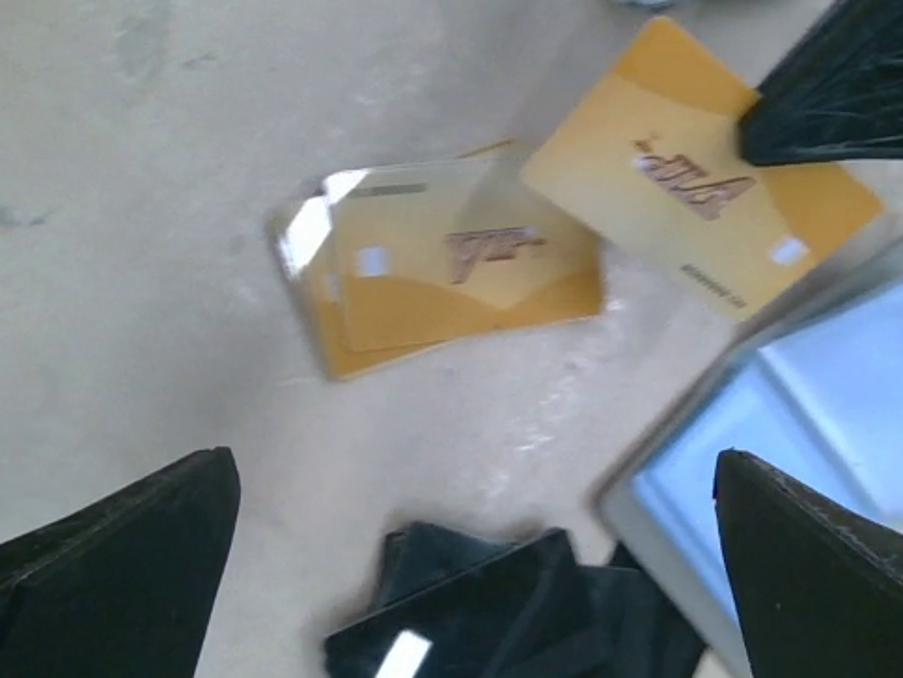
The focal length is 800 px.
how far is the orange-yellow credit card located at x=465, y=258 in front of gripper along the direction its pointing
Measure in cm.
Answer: Roughly 10.6 centimetres.
